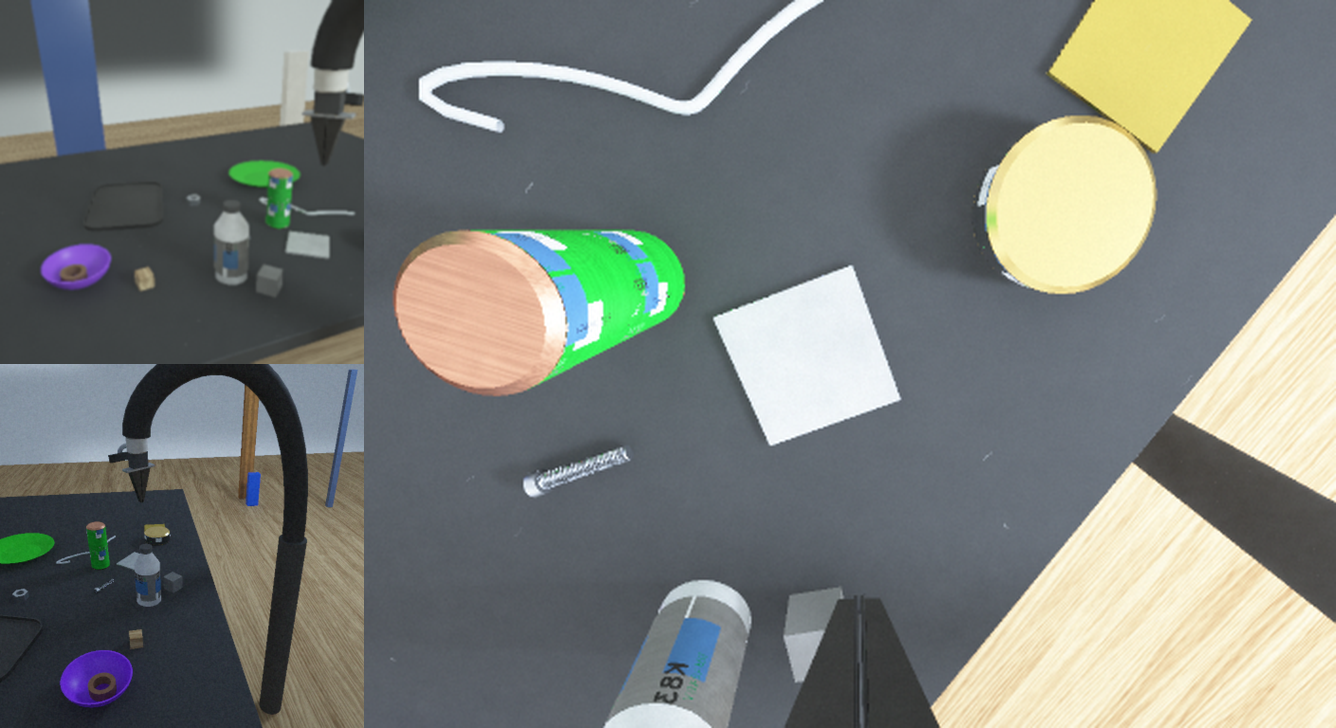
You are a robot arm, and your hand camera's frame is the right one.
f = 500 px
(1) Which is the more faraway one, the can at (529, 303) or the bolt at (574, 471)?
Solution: The bolt
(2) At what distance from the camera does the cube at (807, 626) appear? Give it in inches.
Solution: Approx. 12.2 in
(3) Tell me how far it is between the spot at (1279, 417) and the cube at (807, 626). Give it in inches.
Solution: Approx. 51.8 in
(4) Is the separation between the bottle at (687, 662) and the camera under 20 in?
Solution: Yes
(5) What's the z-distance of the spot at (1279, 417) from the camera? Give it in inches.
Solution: Approx. 45.1 in
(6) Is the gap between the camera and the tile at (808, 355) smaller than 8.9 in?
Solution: No
